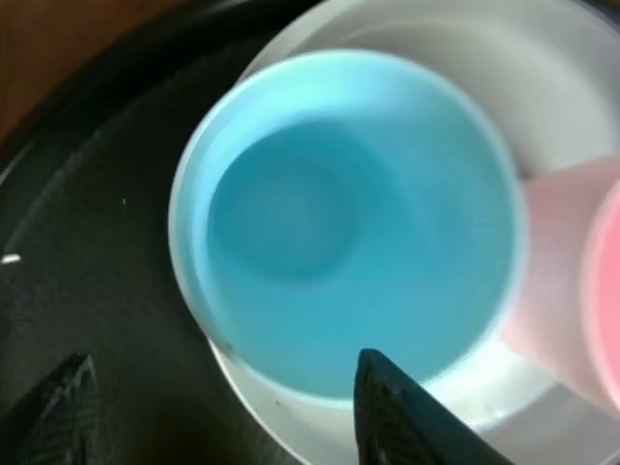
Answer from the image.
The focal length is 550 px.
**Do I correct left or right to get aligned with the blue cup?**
Right

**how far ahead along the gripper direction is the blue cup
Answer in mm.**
104 millimetres

